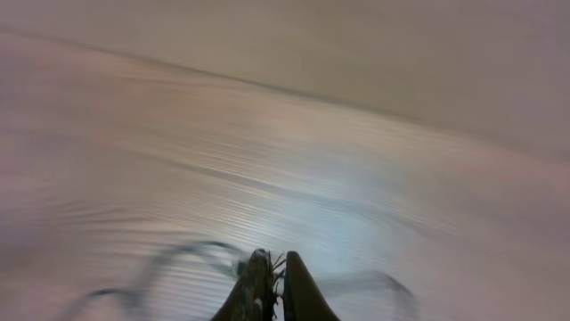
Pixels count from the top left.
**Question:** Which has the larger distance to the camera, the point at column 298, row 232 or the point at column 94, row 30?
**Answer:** The point at column 94, row 30.

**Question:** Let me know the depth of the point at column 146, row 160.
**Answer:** 476 mm.

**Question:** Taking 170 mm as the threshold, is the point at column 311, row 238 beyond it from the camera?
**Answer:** Yes.

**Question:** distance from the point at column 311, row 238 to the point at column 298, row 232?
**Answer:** 20 mm.

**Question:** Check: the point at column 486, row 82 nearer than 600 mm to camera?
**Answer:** Yes.

